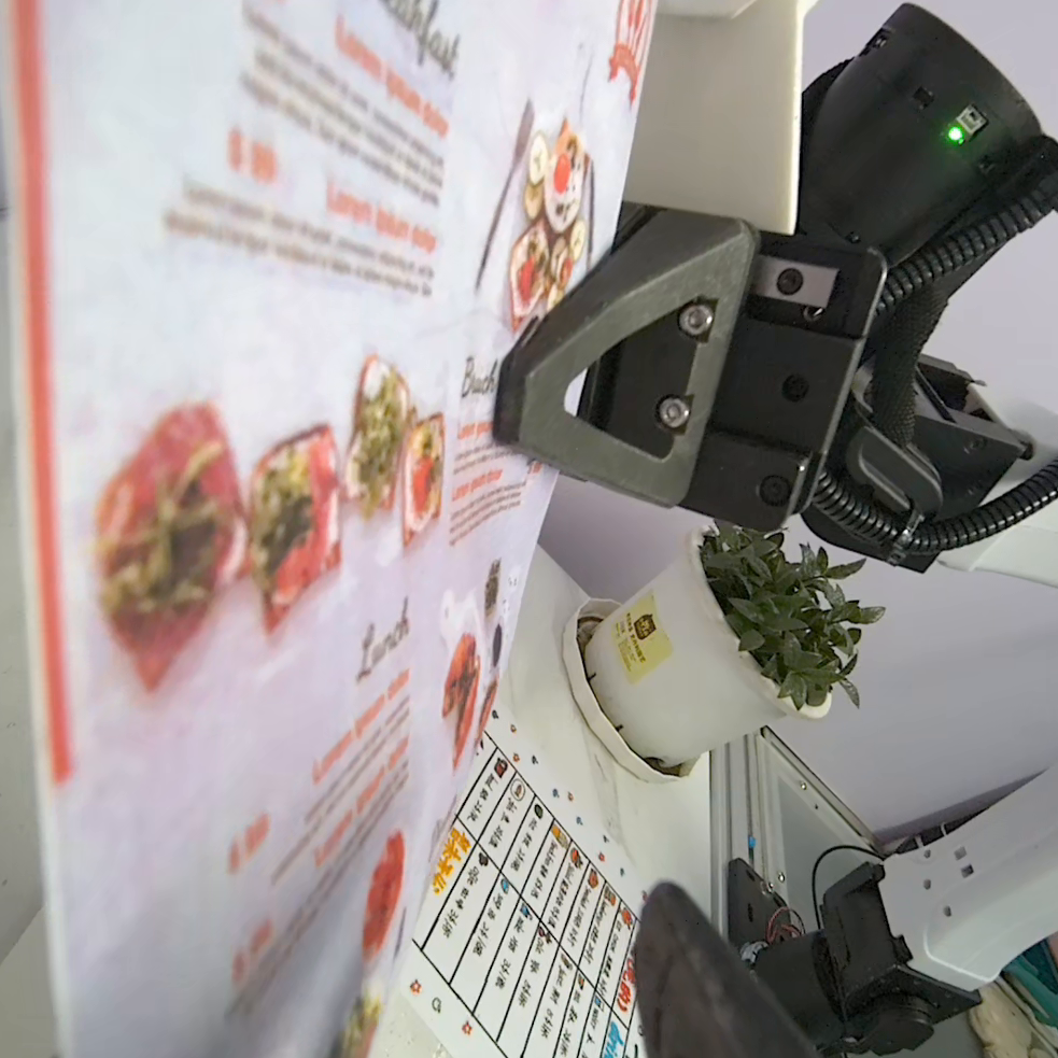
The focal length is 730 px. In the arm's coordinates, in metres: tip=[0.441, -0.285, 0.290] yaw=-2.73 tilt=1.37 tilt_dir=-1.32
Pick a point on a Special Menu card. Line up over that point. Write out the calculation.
Special Menu card: at (270, 549)
Where the gripper would land: below the picture
Gap right in the picture: about -0.047 m
Gap up in the picture: about 0.008 m
Picture right, in the arm's axes = (cos(yaw), sin(yaw)) = (cos(-2.73), sin(-2.73)) = (-0.916, -0.400)
Picture up, in the arm's axes = (-sin(yaw), cos(yaw)) = (0.400, -0.916)
Move = gap right * picture right + gap up * picture up = -0.047 * (-0.916, -0.400) + 0.008 * (0.400, -0.916) = (0.046, 0.011) m
New position = tip + move = (0.441, -0.285) + (0.046, 0.011) = (0.487, -0.274) m
Distance to move = sqrt(0.046^2 + 0.011^2) = 0.047 m
Lined up before moving (within 0.02 m)? 0.047 >= 0.02, so no
